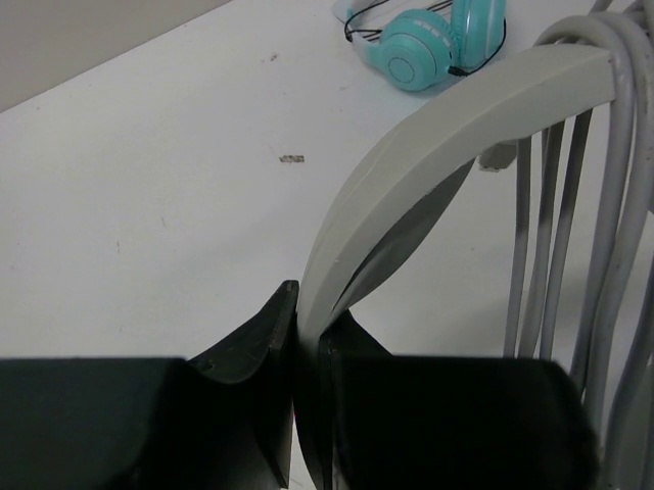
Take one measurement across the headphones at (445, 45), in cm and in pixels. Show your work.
True size ≈ 16.8 cm
Opposite edges: (353, 45), (502, 45)
Apparent size = 502 − 353 = 149 px
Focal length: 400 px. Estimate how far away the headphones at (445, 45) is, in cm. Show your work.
Distance = focal length × true size / apparent size = 400 × 16.8 / 149 = 45.1 cm
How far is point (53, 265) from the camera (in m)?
0.50
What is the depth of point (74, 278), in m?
0.48
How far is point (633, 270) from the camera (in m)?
0.36
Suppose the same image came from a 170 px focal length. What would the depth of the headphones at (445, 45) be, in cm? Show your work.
Distance = focal length × true size / apparent size = 170 × 16.8 / 149 = 19.2 cm
